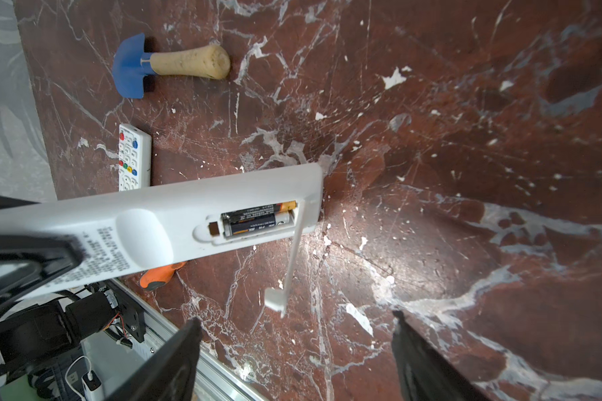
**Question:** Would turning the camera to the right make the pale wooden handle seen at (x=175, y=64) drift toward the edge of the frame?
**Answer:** yes

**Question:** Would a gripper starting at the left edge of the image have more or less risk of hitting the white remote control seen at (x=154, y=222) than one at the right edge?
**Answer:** more

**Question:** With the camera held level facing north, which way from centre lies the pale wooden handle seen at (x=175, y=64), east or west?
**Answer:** west

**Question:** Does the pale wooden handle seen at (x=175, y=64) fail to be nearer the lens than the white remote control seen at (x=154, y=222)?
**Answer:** yes

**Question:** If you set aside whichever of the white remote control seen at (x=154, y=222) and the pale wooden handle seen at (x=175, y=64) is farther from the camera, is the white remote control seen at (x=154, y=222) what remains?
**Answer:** yes

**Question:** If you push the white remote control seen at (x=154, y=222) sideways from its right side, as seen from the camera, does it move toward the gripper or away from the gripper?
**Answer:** away from the gripper

